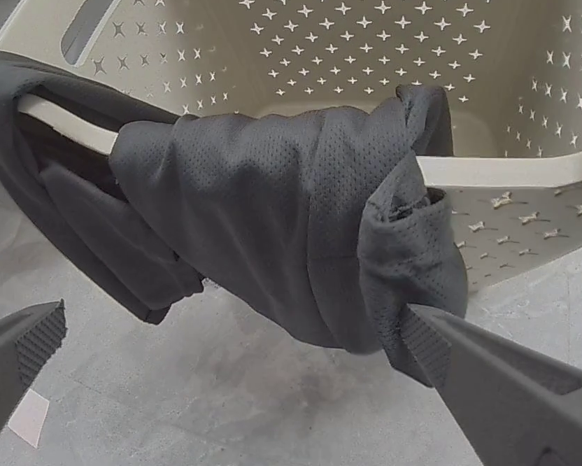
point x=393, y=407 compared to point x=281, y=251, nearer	Point x=281, y=251.
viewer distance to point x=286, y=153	11.6 centimeters.
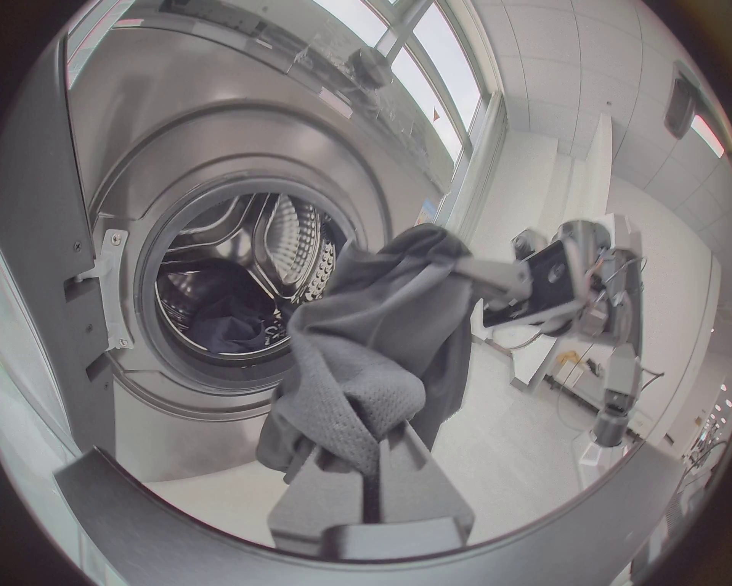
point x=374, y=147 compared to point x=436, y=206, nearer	Point x=374, y=147.
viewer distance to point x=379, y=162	24.8 centimeters.
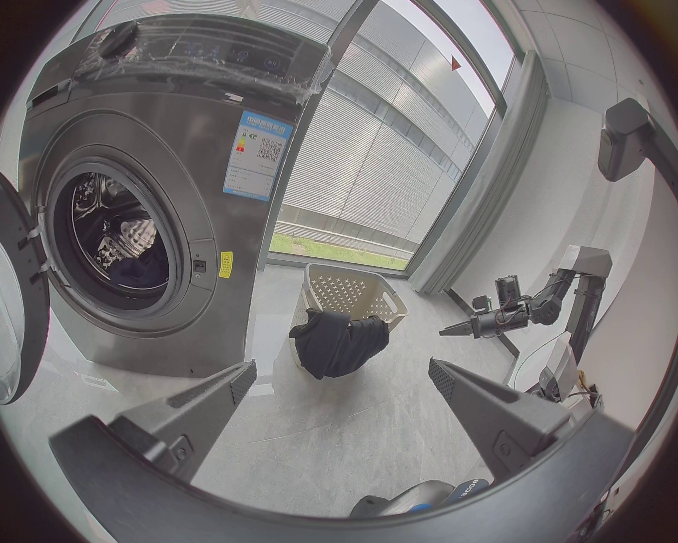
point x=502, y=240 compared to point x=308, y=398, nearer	Point x=308, y=398.
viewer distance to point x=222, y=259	26.9 centimeters.
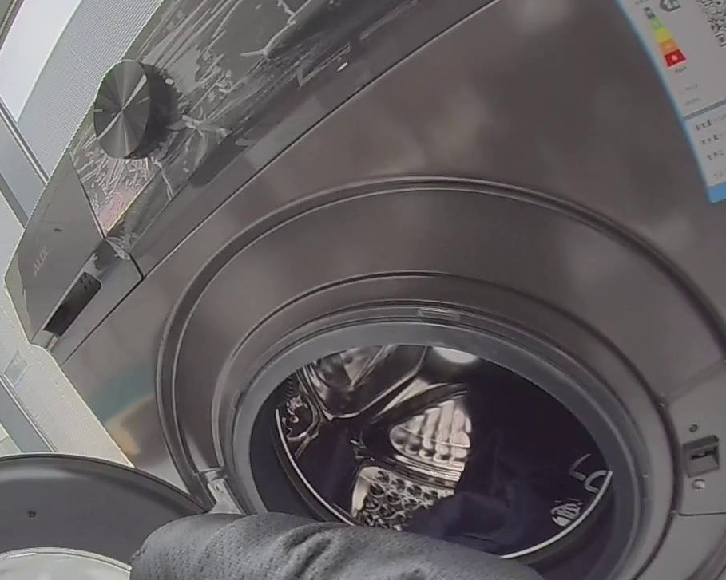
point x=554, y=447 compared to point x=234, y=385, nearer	Point x=234, y=385.
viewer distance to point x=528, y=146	18.4 centimeters.
